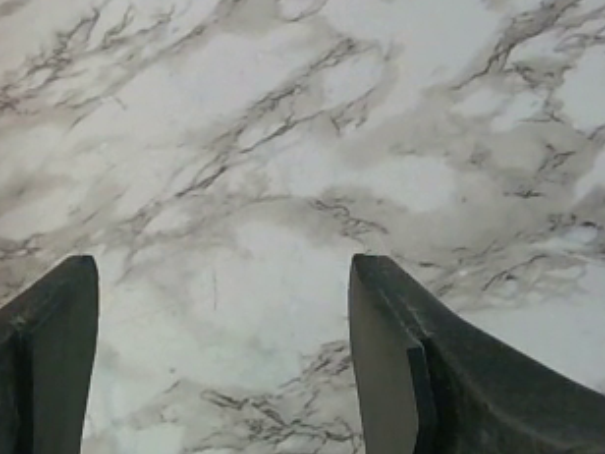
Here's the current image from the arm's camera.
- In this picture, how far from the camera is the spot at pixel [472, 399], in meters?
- 0.082 meters from the camera.
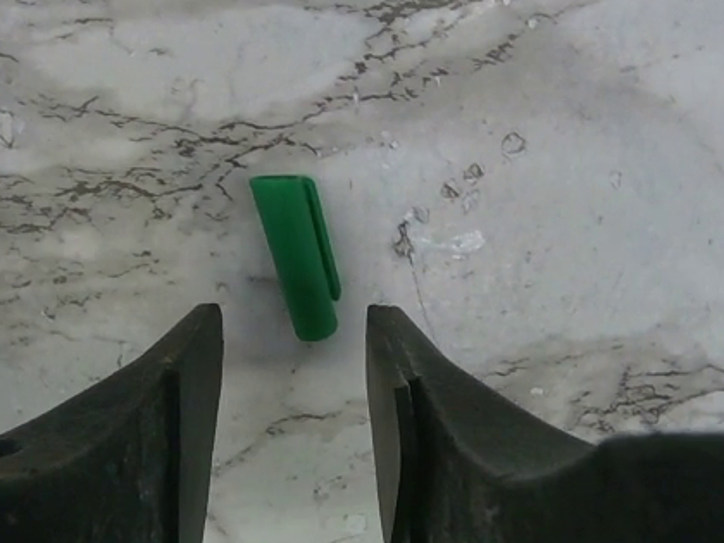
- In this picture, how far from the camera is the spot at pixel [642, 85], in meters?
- 0.165 meters from the camera.
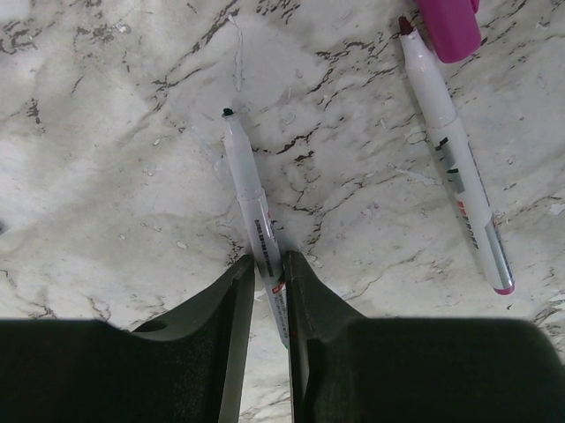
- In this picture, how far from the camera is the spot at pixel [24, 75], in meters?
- 0.097 meters from the camera.
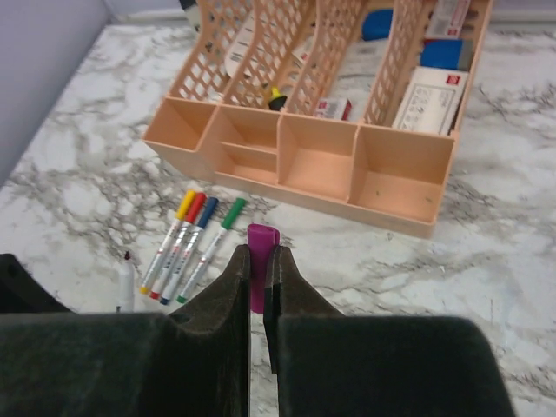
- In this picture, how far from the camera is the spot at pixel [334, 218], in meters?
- 0.379 meters from the camera.
